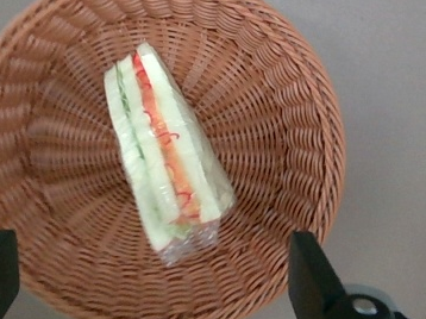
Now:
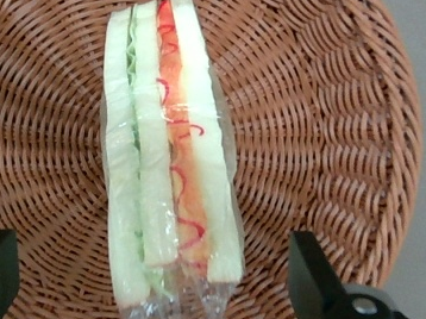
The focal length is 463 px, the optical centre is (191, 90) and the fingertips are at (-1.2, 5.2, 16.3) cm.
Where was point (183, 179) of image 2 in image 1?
[173, 169]
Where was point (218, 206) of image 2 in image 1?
[196, 178]
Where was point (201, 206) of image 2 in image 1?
[186, 181]
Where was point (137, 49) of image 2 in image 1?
[127, 94]
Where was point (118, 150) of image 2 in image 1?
[131, 163]
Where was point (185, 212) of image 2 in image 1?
[179, 188]
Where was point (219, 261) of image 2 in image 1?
[205, 209]
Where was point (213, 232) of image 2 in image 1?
[196, 194]
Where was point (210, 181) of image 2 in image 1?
[188, 165]
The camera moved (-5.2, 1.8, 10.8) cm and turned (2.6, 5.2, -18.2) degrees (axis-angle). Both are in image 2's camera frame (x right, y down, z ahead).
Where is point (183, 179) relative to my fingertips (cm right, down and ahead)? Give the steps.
Match in image 1: (173, 169)
Lens distortion: small
With the camera's turn undone = (173, 169) rotated by (-2.6, -5.2, 18.2) degrees = (103, 175)
Shift in x = 103 − 183 = -80 px
Pixels from centre = 103 − 191 = -88 px
Depth = (focal length × move right − pixels from centre × move ahead) ÷ shift = (463 × (-5.2) − (-88) × 10.8) ÷ (-80) = (-2407.6 − (-950.4)) ÷ (-80) = -1457.2 ÷ (-80) = 18.2 cm
Right of the camera = (x − centre x) × depth ÷ focal length = (183 − 191) × 18.2 ÷ 463 = -0.3 cm
Down from the camera = (y − centre y) × depth ÷ focal length = (179 − 90) × 18.2 ÷ 463 = 3.5 cm
From the fingertips = (right, down, depth) − fingertips = (-0.3, 3.5, 18.2) − (-1.2, 5.2, 16.3) = (0.9, -1.7, 1.9) cm
If I closed now, would that point be between the fingertips? no
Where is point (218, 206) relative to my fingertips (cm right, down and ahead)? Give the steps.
Match in image 1: (196, 178)
Lens distortion: small
With the camera's turn undone = (196, 178) rotated by (-2.6, -5.2, 18.2) degrees = (123, 191)
Shift in x = 123 − 218 = -95 px
Pixels from centre = 123 − 191 = -68 px
Depth = (focal length × move right − pixels from centre × move ahead) ÷ shift = (463 × (-5.2) − (-68) × 10.8) ÷ (-95) = (-2407.6 − (-734.4)) ÷ (-95) = -1673.2 ÷ (-95) = 17.6 cm
Right of the camera = (x − centre x) × depth ÷ focal length = (218 − 191) × 17.6 ÷ 463 = 1.0 cm
Down from the camera = (y − centre y) × depth ÷ focal length = (206 − 90) × 17.6 ÷ 463 = 4.4 cm
From the fingertips = (right, down, depth) − fingertips = (1.0, 4.4, 17.6) − (-1.2, 5.2, 16.3) = (2.2, -0.8, 1.3) cm
If I closed now, would that point be between the fingertips? maybe
